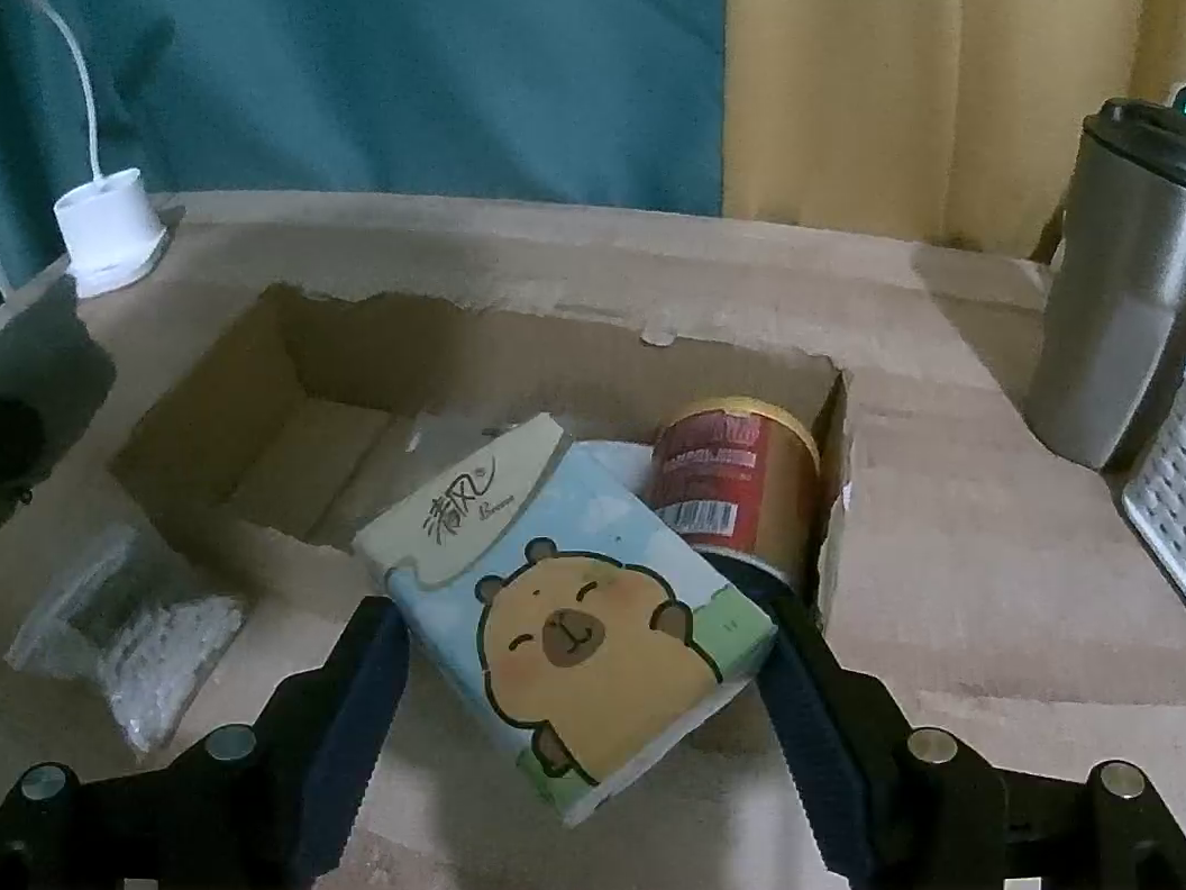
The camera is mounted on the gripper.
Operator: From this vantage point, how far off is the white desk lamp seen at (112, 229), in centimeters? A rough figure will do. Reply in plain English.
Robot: From where the picture was taken, the white desk lamp seen at (112, 229) is about 47 centimeters away.
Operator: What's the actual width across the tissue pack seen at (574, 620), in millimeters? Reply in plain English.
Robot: The estimated width of the tissue pack seen at (574, 620) is 44 millimeters.
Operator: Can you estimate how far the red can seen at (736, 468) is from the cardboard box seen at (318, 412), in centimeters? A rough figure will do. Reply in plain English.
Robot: From the cardboard box seen at (318, 412) to the red can seen at (736, 468) it is 23 centimeters.
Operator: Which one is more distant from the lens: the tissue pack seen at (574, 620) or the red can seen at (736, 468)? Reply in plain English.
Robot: Between the red can seen at (736, 468) and the tissue pack seen at (574, 620), the one that lies farther from the camera is the red can.
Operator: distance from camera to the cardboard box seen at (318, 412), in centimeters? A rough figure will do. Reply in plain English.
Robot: The distance from the camera to the cardboard box seen at (318, 412) is 33 centimeters.
